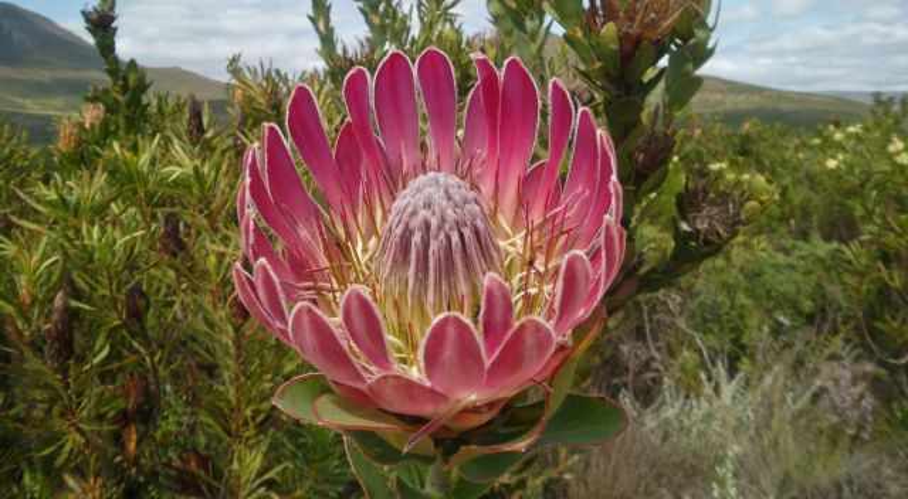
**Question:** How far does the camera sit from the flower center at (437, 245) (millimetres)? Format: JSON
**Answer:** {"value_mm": 375}

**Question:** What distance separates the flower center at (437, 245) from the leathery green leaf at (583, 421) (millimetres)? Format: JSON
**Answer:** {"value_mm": 98}

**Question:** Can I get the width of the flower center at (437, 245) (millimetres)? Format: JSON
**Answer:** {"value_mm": 49}

